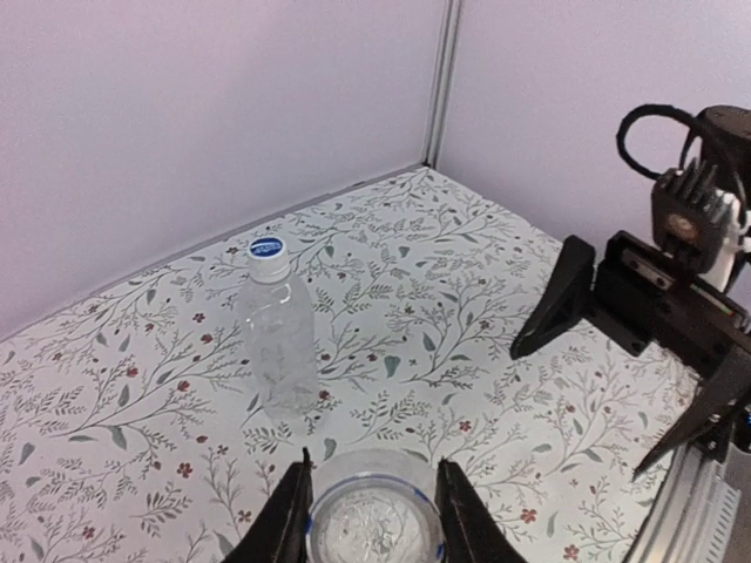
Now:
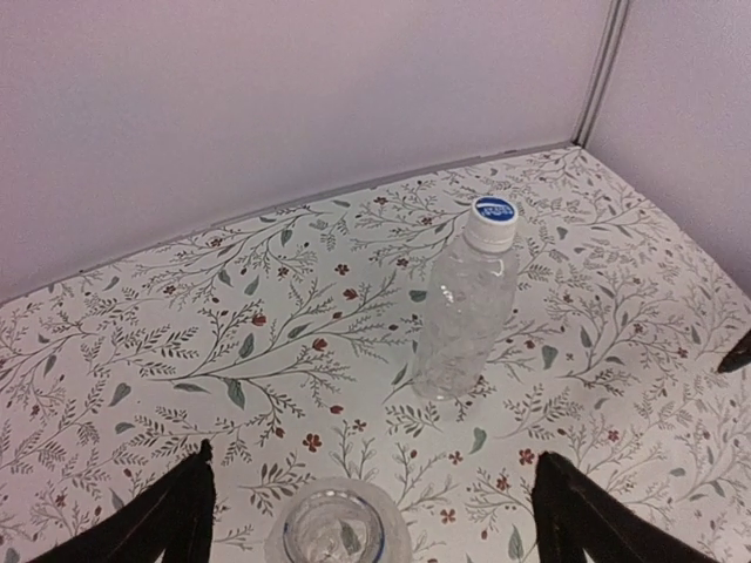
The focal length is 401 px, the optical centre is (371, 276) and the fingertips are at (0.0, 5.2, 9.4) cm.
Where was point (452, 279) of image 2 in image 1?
[251, 311]
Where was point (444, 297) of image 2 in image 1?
[251, 329]
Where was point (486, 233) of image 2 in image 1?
[260, 268]
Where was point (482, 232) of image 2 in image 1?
[257, 268]
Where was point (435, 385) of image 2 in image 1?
[284, 406]
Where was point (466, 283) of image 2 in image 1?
[263, 313]
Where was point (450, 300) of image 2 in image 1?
[256, 331]
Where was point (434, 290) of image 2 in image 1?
[243, 322]
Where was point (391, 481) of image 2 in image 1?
[255, 494]
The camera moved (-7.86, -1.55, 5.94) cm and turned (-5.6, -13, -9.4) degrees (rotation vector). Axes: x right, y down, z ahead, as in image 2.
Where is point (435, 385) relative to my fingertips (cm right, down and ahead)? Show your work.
Match in image 1: (284, 406)
Lens distortion: too large to triangulate
Depth by eye ≈ 34.6 cm
Right of the camera ≈ 5.7 cm
Down from the camera ≈ 9.7 cm
Offset = (right, down, depth) - fingertips = (5.7, 9.7, 34.6) - (0.0, 5.2, 9.4) = (5.7, 4.5, 25.2) cm
Would the fingertips close on that exact spot? no
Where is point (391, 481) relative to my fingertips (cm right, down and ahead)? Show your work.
Match in image 1: (255, 494)
Lens distortion: too large to triangulate
Depth by eye ≈ 31.4 cm
Right of the camera ≈ 1.7 cm
Down from the camera ≈ 17.6 cm
Offset = (right, down, depth) - fingertips = (1.7, 17.6, 31.4) - (0.0, 5.2, 9.4) = (1.7, 12.4, 22.0) cm
Would the fingertips close on that exact spot? no
